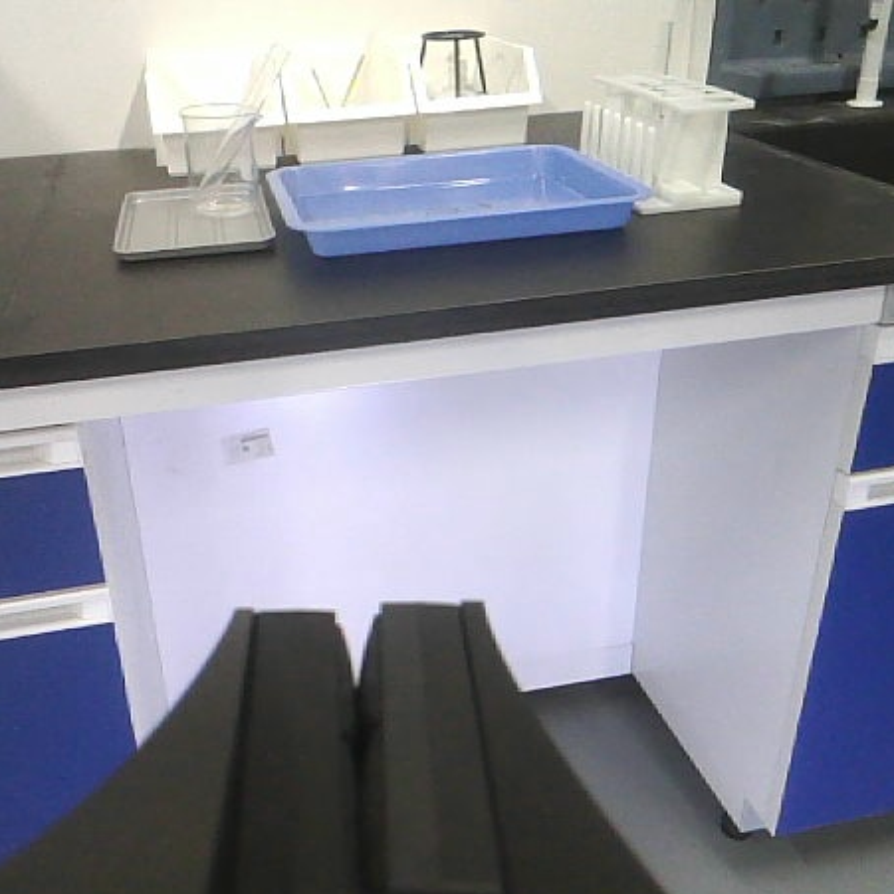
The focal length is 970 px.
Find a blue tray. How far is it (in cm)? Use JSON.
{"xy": [458, 189], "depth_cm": 103.7}
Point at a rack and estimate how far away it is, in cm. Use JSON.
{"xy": [674, 141], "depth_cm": 91.7}
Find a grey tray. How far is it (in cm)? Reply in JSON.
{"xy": [153, 230], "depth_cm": 94.0}
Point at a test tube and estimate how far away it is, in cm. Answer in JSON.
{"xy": [268, 82], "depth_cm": 114.7}
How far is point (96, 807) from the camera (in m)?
0.08
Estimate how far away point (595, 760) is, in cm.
128.7
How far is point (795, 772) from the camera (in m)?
1.05
